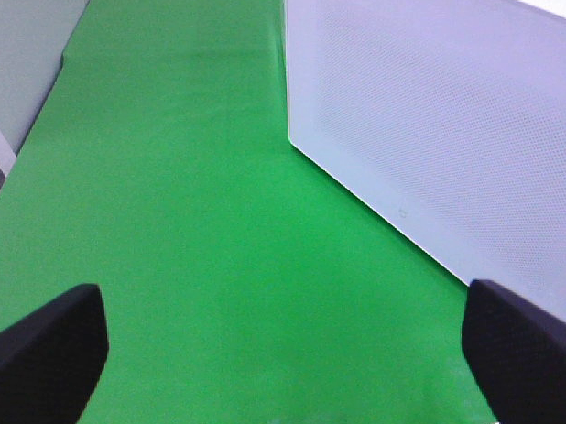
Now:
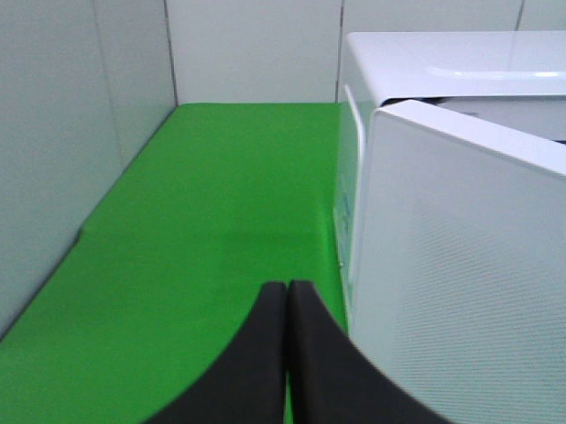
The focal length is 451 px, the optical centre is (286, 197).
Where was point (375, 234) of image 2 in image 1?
[300, 24]
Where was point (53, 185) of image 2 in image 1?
[33, 13]
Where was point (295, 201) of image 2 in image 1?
[249, 24]
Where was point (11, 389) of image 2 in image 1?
[44, 168]
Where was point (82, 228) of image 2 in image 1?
[64, 55]
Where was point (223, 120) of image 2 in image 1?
out of view
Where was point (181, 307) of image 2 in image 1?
[162, 109]
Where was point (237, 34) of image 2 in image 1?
out of view
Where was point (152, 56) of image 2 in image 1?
out of view
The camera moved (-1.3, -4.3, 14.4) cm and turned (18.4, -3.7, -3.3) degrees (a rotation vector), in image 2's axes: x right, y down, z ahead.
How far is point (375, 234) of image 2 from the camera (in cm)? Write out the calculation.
In image 1: (300, 24)
Lens distortion: small
With the camera's turn undone = (300, 24) rotated by (-18.4, 3.7, 3.3) degrees = (333, 178)
Disparity in y = 178 − 234 = -56 px
Pixels from centre = 178 − 197 = -19 px
Depth = (focal length × move down − pixels from centre × move ahead) / disparity = (451 × (-4.3) − (-19) × 14.4) / (-56) = (-1939.3 − (-273.6)) / (-56) = -1665.7 / (-56) = 29.7 cm
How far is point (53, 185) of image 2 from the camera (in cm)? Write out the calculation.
In image 1: (33, 13)
Lens distortion: small
With the camera's turn undone = (33, 13) rotated by (-18.4, 3.7, 3.3) degrees = (93, 158)
Disparity in x = 93 − 53 = 40 px
Pixels from centre = 93 − 286 = -193 px
Depth = (focal length × move right − pixels from centre × move ahead) / disparity = (451 × (-1.3) − (-193) × 14.4) / 40 = (-586.3 − (-2779.2)) / 40 = 2192.9 / 40 = 54.8 cm
